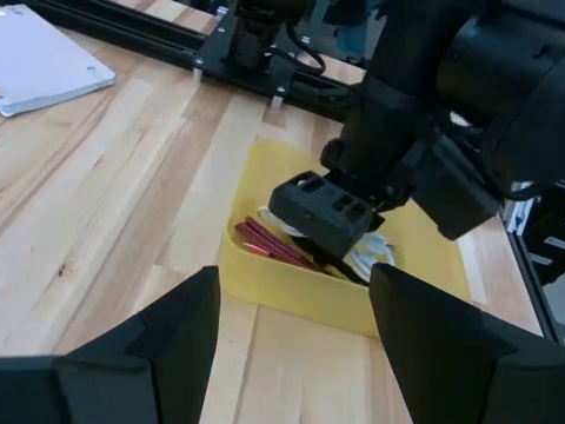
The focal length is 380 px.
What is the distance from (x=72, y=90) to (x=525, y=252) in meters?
0.536

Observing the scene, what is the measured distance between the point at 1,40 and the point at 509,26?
0.476 meters

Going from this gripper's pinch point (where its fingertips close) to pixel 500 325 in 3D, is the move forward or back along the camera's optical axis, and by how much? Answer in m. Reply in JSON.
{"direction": "back", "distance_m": 0.039}

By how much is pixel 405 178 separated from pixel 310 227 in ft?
0.253

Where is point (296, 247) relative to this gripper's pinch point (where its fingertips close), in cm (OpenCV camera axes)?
(0.8, 1.2, 23.0)

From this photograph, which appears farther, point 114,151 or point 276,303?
point 114,151

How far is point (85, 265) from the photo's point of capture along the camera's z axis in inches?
10.85

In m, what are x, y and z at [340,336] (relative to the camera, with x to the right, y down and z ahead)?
(0.046, 0.099, 0.305)

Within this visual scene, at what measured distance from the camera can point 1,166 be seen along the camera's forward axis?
30.9 centimetres

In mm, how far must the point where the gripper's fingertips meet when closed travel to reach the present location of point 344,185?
166

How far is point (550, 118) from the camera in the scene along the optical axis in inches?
6.45

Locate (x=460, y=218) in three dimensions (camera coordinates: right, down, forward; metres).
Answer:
(0.113, 0.004, 0.248)

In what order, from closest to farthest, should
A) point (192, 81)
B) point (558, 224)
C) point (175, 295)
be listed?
point (175, 295), point (192, 81), point (558, 224)

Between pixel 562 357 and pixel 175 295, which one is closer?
pixel 562 357

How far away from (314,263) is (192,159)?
0.165 m

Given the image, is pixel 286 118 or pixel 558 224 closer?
pixel 286 118

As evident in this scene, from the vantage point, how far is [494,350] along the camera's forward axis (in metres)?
0.062

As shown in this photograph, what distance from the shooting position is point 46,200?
300 millimetres

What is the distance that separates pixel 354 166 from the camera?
0.868ft

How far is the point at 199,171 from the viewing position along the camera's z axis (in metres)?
0.379

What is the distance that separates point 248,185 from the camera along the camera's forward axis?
0.349 m

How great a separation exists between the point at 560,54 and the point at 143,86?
0.405 m

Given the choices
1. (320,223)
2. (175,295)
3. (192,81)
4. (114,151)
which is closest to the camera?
(175,295)

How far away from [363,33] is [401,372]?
236.7cm

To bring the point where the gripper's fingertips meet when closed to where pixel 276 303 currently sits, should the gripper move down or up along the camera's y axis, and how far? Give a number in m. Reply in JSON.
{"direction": "down", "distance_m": 0.050}

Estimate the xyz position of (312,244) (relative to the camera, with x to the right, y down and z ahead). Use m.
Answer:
(0.025, 0.027, 0.324)

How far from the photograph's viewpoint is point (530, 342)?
6.5 centimetres
